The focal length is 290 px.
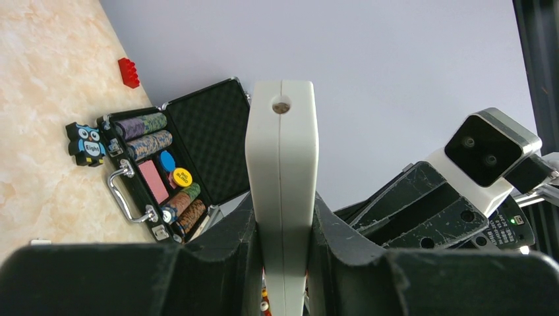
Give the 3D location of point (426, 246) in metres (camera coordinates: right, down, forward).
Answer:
(0.088, 0.055, 0.176)

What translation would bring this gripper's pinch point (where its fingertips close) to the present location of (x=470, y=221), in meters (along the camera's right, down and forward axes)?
(0.117, 0.021, 0.028)

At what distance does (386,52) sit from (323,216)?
750mm

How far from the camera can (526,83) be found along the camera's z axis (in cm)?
74.3

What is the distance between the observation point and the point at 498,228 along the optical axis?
23.4 cm

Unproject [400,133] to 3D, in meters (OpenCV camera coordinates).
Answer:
(0.326, -0.070, 0.796)

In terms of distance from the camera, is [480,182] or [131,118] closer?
[480,182]

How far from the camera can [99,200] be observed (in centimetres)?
46.9

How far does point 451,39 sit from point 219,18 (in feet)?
1.977

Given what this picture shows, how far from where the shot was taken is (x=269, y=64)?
0.763 meters

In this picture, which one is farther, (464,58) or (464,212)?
(464,58)

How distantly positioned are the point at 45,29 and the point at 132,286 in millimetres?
651

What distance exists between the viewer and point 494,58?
73.1cm

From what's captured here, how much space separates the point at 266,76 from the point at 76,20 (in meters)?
0.428

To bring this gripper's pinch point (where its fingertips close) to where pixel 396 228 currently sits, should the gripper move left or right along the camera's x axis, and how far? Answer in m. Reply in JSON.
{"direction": "right", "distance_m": 0.073}

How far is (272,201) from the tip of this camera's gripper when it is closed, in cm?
6.2

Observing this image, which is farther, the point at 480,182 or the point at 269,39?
the point at 269,39

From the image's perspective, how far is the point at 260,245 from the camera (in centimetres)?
10.5

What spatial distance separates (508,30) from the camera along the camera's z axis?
711 millimetres

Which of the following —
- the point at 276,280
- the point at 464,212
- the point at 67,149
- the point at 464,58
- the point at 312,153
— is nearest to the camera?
the point at 312,153

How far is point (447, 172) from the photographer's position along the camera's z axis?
210 mm

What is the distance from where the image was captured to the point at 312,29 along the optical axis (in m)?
0.735

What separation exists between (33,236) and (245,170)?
49.0 centimetres

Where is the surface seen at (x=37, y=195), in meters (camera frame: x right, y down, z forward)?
(-0.328, 0.050, 0.375)

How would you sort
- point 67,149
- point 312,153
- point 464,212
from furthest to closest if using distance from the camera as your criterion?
point 67,149 → point 464,212 → point 312,153

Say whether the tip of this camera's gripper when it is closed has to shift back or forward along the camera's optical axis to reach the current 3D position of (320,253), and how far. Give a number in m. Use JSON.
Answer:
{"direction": "back", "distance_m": 0.068}

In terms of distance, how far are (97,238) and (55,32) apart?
37.9 centimetres
